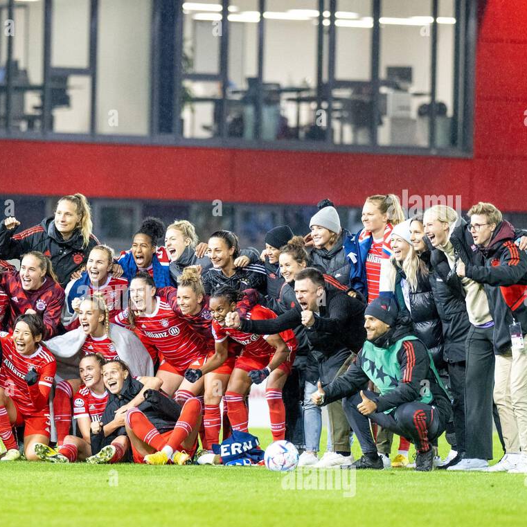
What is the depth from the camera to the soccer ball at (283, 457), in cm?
1157.8
